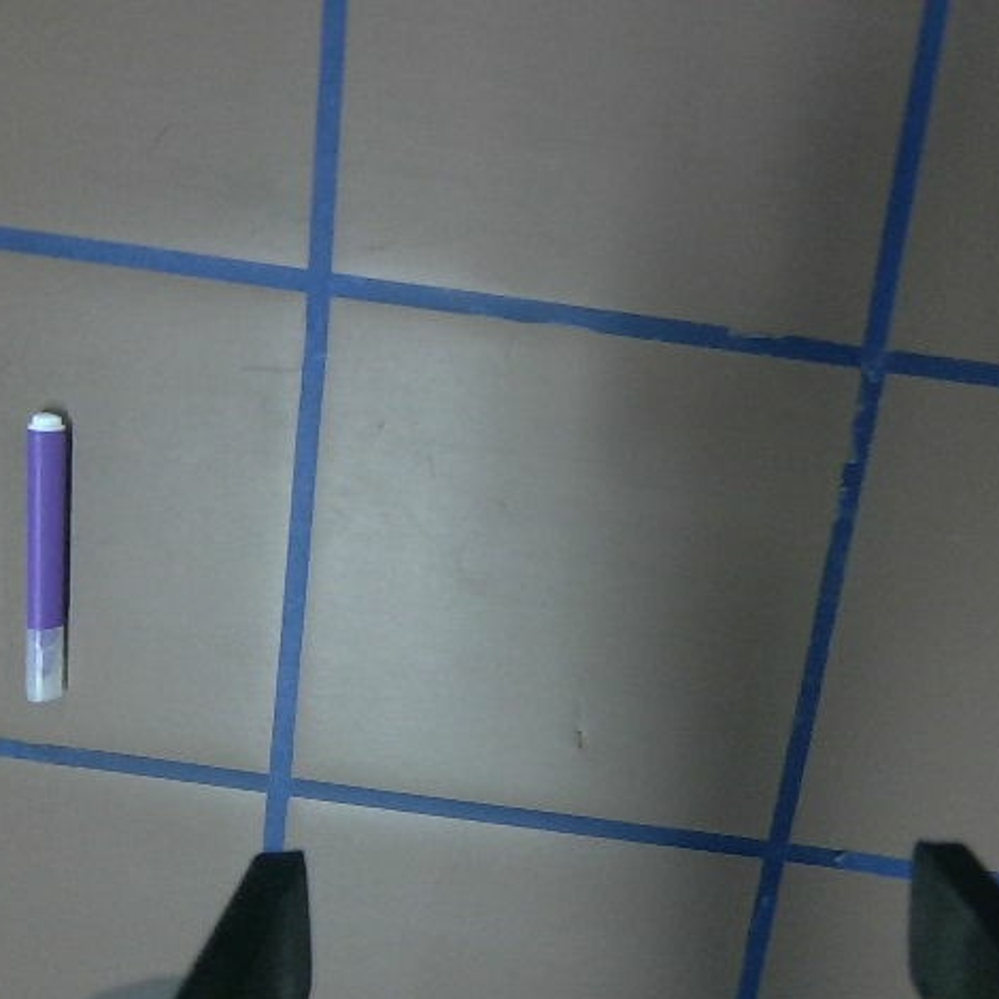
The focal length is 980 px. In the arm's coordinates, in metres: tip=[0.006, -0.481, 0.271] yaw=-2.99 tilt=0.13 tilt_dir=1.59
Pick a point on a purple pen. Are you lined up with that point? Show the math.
Purple pen: at (45, 466)
Going straight down, the gripper lands at: (565, 499)
Offset right in the picture ~ -0.223 m
Offset up in the picture ~ 0.015 m
Picture right, in the arm's axes = (cos(yaw), sin(yaw)) = (cos(-2.99), sin(-2.99)) = (-0.989, -0.151)
Picture up, in the arm's axes = (-sin(yaw), cos(yaw)) = (0.151, -0.989)
Move = offset right * picture right + offset up * picture up = -0.223 * (-0.989, -0.151) + 0.015 * (0.151, -0.989) = (0.223, 0.019) m
New position = tip + move = (0.006, -0.481) + (0.223, 0.019) = (0.229, -0.462) m
Length of the move = sqrt(0.223**2 + 0.019**2) = 0.224 m
Lined up (within 0.02 m)? 0.224 >= 0.02, so no
